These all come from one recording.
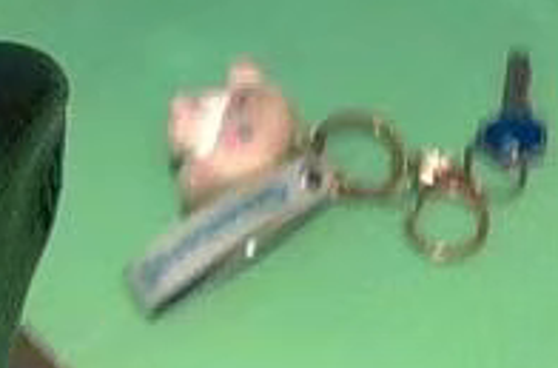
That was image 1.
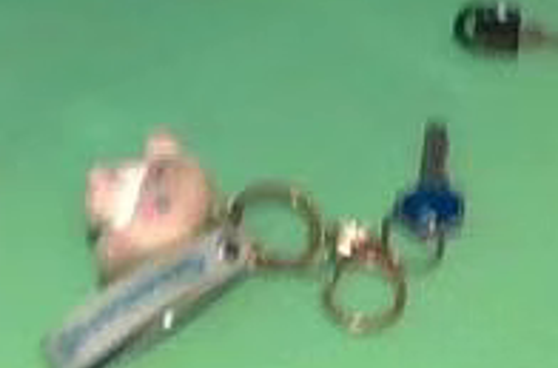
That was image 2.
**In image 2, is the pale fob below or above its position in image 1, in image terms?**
below

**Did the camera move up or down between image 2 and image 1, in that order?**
down

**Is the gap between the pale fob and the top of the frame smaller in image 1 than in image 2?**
yes

